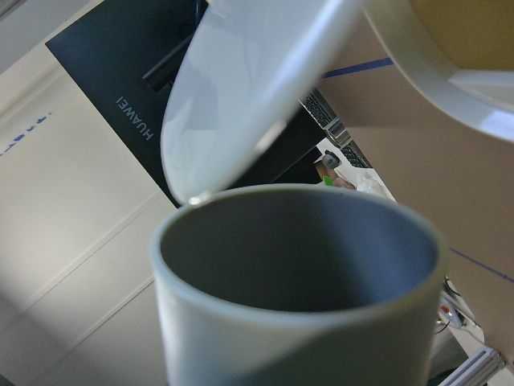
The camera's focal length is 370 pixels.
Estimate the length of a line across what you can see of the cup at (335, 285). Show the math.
Physical size: about 8.0 cm
Edge pixels: (156, 285), (441, 285)
Size in pixels = 441 - 156 = 285 px
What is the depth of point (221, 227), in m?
0.146
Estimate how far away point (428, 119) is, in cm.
45.7
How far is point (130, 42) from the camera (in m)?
0.779
